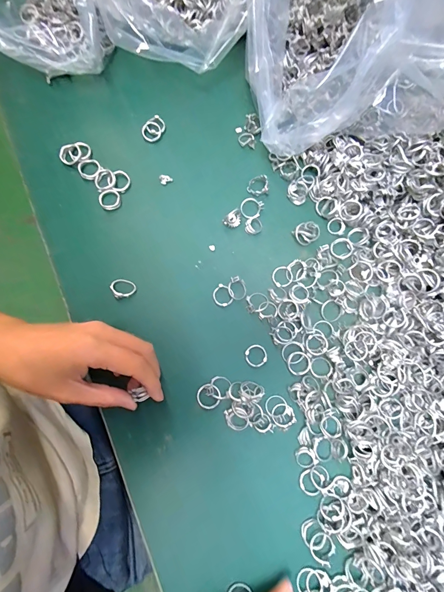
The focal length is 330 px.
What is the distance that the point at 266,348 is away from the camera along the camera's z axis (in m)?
0.32

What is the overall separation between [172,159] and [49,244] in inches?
6.15

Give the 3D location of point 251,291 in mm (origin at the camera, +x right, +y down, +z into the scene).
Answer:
(30, -5, 330)

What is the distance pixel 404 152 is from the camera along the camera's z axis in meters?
0.34

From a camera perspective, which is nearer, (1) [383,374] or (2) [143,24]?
(1) [383,374]

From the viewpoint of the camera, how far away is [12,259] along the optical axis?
112.2 cm

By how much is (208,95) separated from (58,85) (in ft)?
0.56

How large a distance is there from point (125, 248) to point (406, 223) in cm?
28.3

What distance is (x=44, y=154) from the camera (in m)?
0.35

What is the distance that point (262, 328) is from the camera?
0.32 meters

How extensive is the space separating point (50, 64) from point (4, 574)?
44.5cm

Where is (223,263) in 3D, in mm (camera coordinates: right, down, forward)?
(2, -34, 340)

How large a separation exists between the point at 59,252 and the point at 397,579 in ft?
1.38

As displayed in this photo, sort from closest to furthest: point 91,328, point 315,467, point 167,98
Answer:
point 91,328 < point 315,467 < point 167,98

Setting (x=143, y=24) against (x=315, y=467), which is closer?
(x=315, y=467)

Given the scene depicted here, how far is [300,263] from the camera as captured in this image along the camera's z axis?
33.4 cm

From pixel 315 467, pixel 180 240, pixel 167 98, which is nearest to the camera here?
pixel 315 467

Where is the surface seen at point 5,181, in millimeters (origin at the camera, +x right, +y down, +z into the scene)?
(-701, -371, 1071)

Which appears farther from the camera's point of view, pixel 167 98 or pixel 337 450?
pixel 167 98

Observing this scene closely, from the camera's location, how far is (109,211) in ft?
1.13

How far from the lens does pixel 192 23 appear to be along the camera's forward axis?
0.38 m

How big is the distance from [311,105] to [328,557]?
0.44 metres

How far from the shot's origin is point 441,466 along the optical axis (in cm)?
29.0
